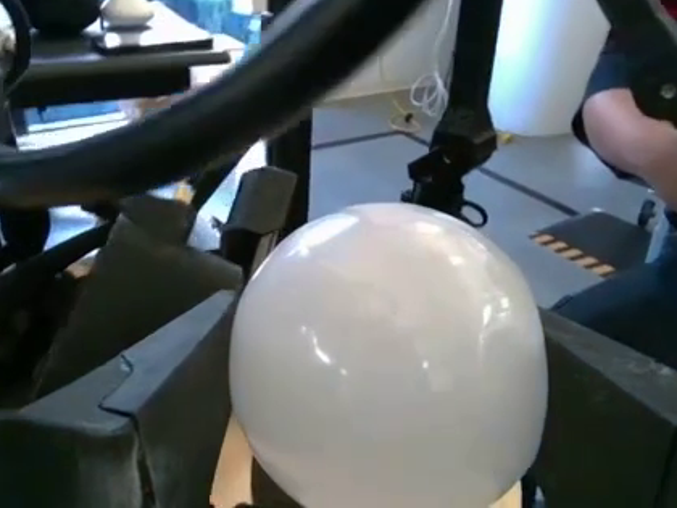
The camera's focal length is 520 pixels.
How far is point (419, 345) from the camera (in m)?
0.08
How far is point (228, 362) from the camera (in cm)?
9.0
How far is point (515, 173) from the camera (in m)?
2.29
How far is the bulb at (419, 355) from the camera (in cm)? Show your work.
Actual span ≈ 5.0 cm
Opposite edges: (231, 355), (544, 355)
Span in the image = 544 − 231 = 313 px
Depth = focal length × actual span / span in the image = 520 × 5.0 / 313 = 8.3 cm
